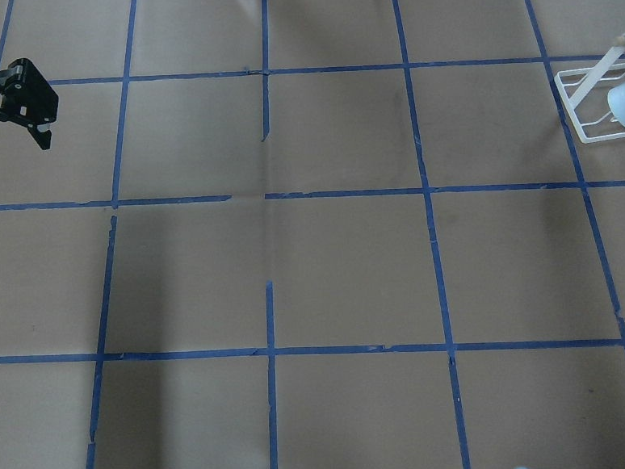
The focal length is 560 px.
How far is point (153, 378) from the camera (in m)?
0.776
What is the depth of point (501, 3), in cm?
100.9
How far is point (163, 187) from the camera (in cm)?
90.1
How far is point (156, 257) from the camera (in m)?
0.853
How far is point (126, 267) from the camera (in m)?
0.846
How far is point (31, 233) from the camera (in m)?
0.878
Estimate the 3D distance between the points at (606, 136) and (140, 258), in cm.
75.7
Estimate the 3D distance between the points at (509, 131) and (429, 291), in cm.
30.8
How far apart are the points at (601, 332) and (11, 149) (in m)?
0.939
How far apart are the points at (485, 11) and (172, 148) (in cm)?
60.7
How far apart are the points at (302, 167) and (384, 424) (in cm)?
39.5
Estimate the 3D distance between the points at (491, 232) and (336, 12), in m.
0.483
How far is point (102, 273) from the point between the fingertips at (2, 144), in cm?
32.5
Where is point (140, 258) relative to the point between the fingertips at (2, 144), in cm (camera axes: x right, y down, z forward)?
8.1, 14.2, 28.9
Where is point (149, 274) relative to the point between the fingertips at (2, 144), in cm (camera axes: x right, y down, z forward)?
9.7, 16.4, 27.4
